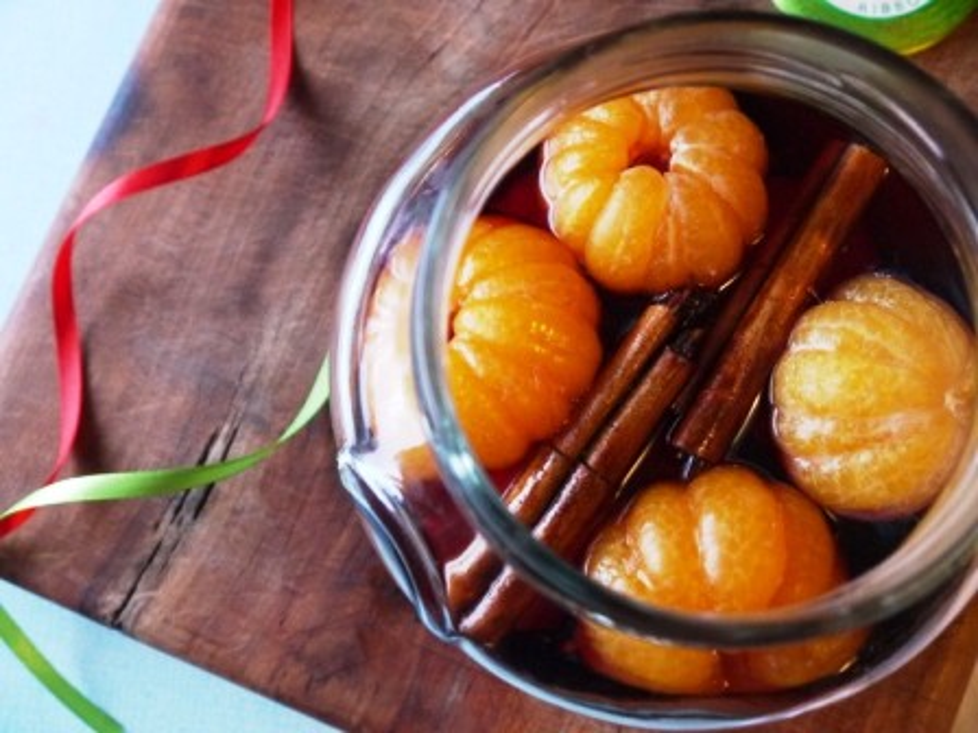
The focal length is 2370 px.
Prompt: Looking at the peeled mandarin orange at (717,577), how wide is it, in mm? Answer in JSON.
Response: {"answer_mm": 53}

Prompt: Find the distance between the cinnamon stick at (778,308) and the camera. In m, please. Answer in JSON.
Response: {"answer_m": 0.492}

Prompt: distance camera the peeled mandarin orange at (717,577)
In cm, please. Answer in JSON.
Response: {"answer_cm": 46.6}

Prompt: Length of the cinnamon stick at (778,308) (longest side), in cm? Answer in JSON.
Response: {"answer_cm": 7.3}

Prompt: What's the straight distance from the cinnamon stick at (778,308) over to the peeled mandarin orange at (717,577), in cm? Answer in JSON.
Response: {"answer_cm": 6.1}

